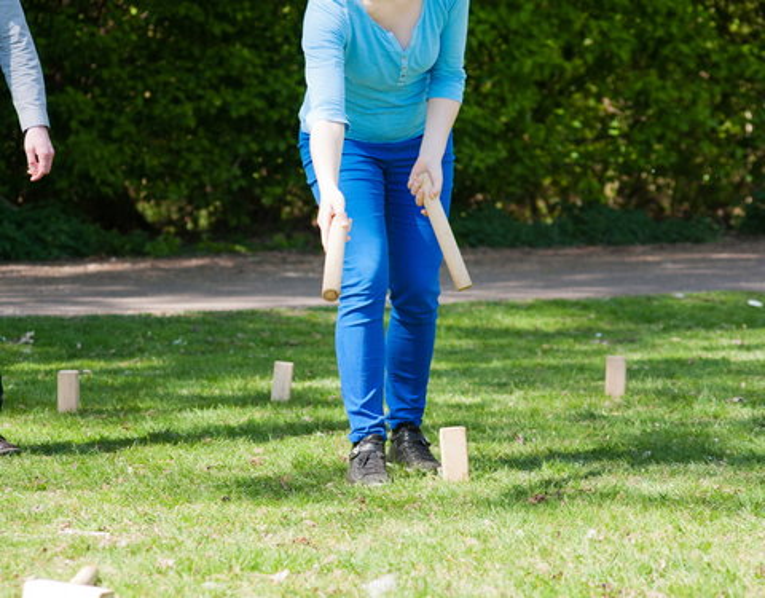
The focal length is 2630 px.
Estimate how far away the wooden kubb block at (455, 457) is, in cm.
863.3
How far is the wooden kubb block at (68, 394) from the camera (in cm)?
1153.1
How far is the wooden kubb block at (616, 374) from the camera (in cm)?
1218.7
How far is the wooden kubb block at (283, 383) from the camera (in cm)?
1204.7
